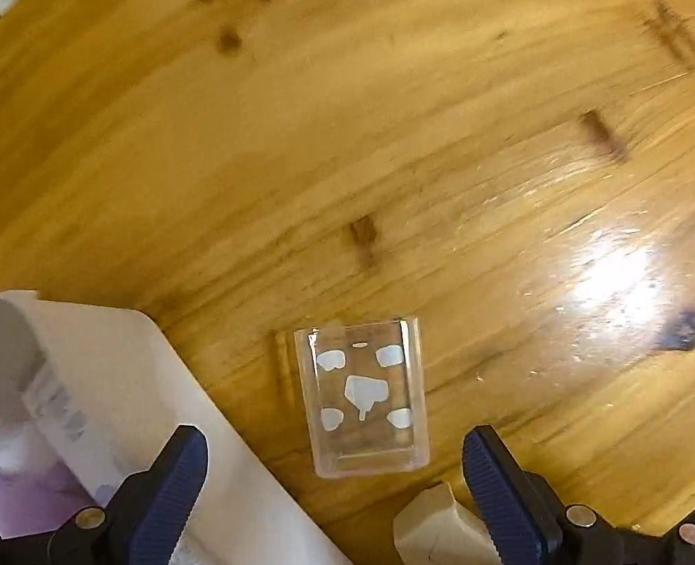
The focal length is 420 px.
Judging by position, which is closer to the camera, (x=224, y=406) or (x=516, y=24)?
(x=224, y=406)

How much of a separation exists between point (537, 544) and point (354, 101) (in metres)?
0.211

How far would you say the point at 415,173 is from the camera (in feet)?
0.708

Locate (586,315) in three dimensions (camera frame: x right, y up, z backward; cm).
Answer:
(15.0, -1.8, -23.1)

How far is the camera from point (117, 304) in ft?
0.583

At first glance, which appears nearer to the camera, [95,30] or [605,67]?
[95,30]

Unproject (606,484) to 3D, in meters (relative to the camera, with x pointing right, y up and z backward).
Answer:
(0.189, -0.139, -0.232)

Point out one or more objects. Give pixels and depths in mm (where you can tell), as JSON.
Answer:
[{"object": "wooden table", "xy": [398, 106], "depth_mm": 216}, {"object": "clear plastic case", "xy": [362, 402]}]

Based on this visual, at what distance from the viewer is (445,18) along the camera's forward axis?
22.8 cm

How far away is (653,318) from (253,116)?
286 millimetres

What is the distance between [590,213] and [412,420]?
0.564ft

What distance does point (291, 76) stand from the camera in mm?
203

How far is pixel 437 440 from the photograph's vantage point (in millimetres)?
210

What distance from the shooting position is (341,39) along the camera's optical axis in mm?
211

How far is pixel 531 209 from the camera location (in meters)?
0.230

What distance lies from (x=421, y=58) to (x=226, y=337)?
0.192 meters

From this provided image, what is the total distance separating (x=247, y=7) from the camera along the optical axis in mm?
200

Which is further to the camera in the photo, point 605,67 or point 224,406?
point 605,67
